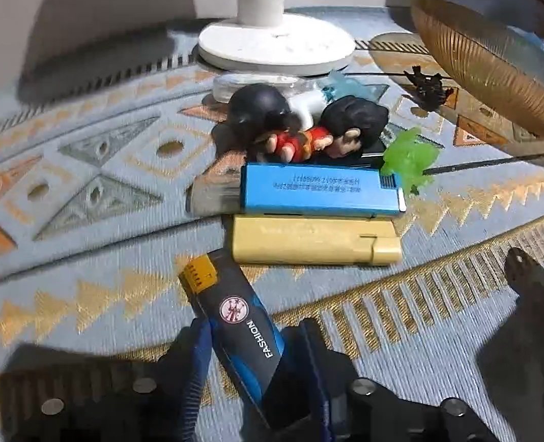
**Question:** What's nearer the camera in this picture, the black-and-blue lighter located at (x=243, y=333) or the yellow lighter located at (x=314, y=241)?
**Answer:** black-and-blue lighter

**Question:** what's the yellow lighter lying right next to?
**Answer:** the yellow lighter is next to the blue lighter.

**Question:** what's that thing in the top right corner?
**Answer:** a shiny brownish-gold bowl

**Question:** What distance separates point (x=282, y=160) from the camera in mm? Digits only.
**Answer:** 152

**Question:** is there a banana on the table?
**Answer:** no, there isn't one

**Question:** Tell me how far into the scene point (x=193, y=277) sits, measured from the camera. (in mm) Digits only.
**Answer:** 131

